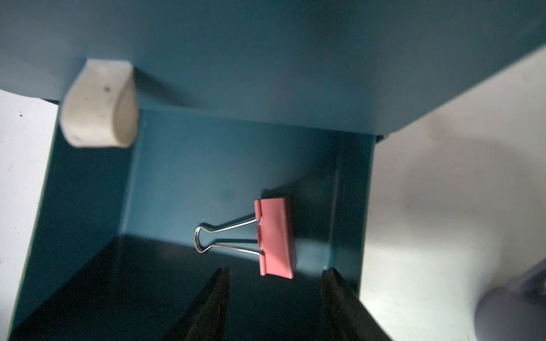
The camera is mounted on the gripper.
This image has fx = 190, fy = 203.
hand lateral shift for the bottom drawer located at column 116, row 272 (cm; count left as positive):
13
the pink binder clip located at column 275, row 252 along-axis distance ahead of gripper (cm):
3
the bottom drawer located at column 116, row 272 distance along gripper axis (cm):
4
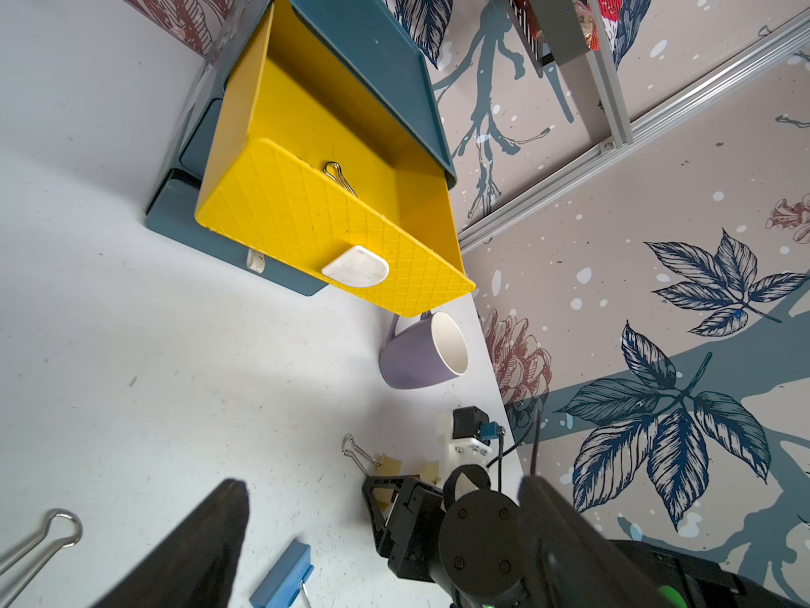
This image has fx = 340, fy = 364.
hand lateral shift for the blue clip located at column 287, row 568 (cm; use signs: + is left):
8
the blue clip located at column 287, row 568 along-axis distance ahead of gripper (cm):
9
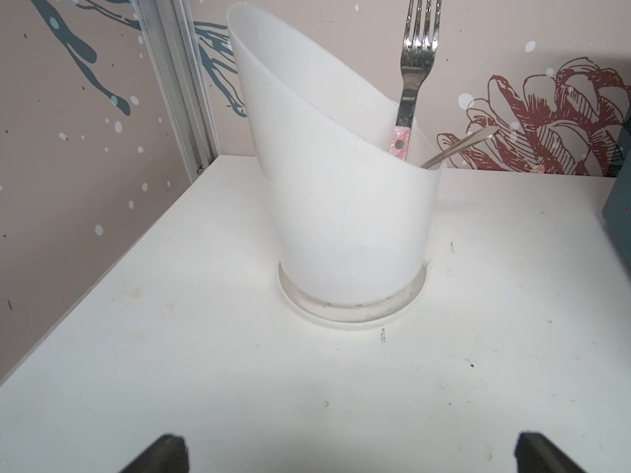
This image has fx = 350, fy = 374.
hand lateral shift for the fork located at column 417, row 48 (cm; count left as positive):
-4
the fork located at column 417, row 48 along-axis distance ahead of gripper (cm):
20
